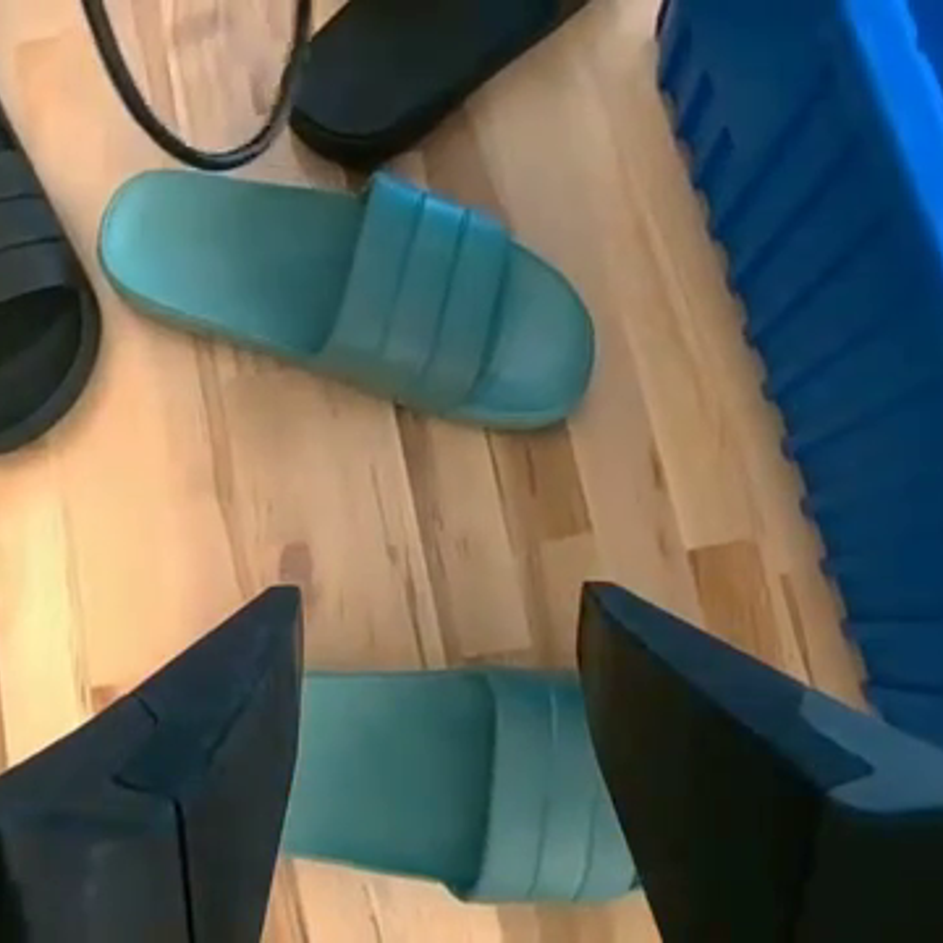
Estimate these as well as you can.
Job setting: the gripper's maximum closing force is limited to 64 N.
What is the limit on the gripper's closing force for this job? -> The closing force is limited to 64 N.
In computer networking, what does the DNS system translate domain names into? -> IP addresses
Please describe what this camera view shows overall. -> The camera looks down at a wooden surface with green and black slide sandals on it. A blue plastic bin or crate runs along the right side, and a dark cord loops in at the top. Two dark gripper jaws reach in from the bottom on either side of one green sandal.
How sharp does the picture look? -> Somewhat soft, with smeared fine detail.
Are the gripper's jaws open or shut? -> The jaws are open, with a gap between them.
